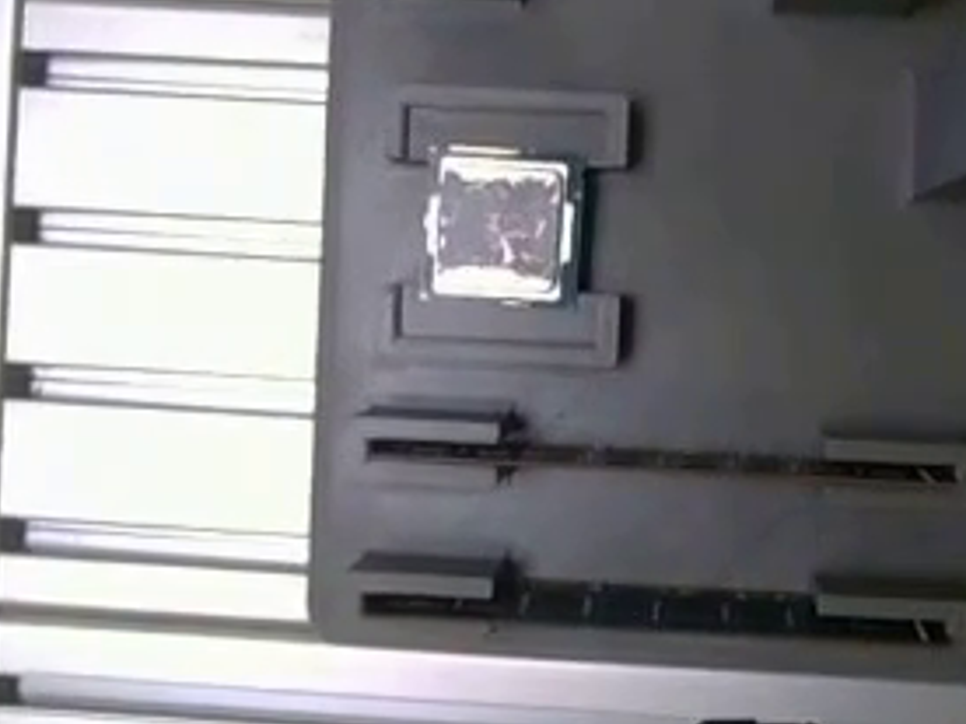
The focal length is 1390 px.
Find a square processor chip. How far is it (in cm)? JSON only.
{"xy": [502, 211], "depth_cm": 32.5}
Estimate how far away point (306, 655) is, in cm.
34.6
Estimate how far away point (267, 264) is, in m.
0.343
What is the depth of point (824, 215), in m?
0.334
